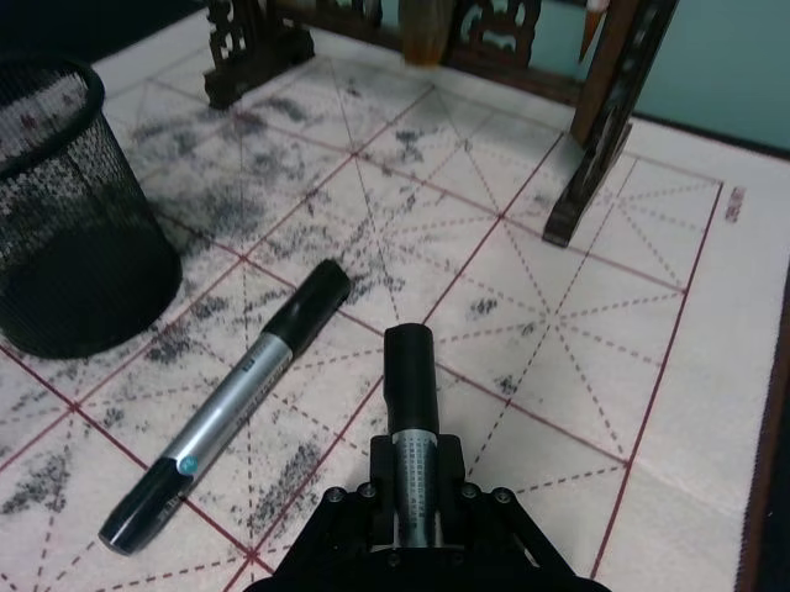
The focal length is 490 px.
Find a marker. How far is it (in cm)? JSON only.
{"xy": [141, 514], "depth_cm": 16.2}
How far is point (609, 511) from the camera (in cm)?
17.4
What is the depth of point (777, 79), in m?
0.299
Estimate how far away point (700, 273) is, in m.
0.243
